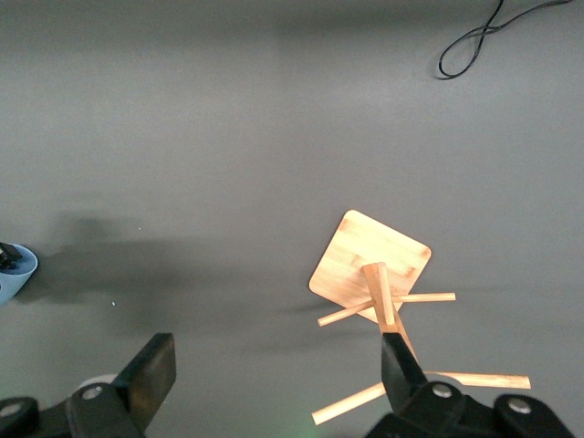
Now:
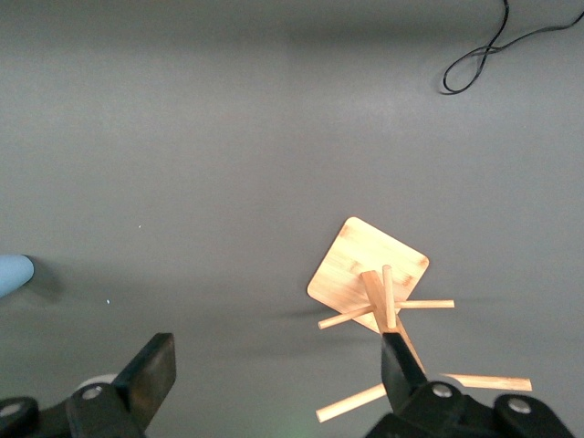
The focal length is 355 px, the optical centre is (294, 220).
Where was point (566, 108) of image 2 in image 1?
[570, 87]
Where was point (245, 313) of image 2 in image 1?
[247, 310]
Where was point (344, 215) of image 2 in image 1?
[343, 209]
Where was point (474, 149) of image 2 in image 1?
[473, 134]
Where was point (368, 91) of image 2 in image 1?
[362, 80]
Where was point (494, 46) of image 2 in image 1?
[491, 25]
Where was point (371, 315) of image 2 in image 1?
[373, 309]
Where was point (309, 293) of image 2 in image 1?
[311, 288]
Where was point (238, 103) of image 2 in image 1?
[230, 99]
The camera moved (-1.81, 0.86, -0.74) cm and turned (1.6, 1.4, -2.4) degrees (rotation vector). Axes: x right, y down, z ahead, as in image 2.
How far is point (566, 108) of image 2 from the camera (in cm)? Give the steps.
Same point in image 1: (570, 87)
Lens distortion: small
Without the rotation = (570, 87) rotated by (-1.6, -1.4, 2.4) degrees = (559, 112)
Disparity in x = 559 - 566 = -7 px, too small to triangulate
Estimated depth ~ 56.5 cm
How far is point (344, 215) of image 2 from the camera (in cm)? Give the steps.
Same point in image 1: (343, 209)
Lens distortion: small
Without the rotation = (343, 209) rotated by (-1.6, -1.4, 2.4) degrees = (334, 221)
Disparity in x = 334 - 344 = -10 px
Pixels from centre = 334 - 294 = 40 px
Depth = (focal length * move right - pixels from centre * move ahead) / disparity = (355 * (-1.81) - 40 * (-0.74)) / (-10) = (-642.55 - (-29.6)) / (-10) = -612.95 / (-10) = 61.3 cm
